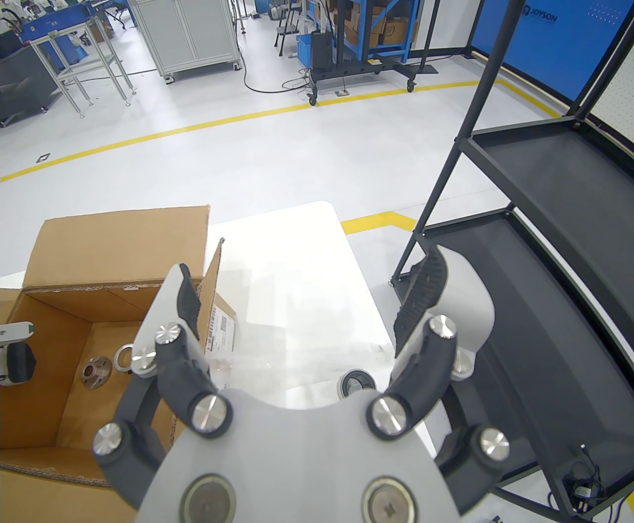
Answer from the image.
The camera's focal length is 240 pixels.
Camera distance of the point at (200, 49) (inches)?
About 92.1 in.
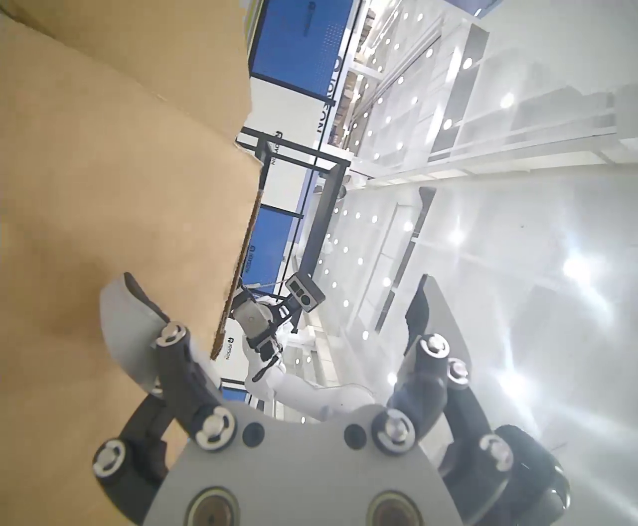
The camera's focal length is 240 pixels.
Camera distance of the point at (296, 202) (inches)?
About 121.5 in.
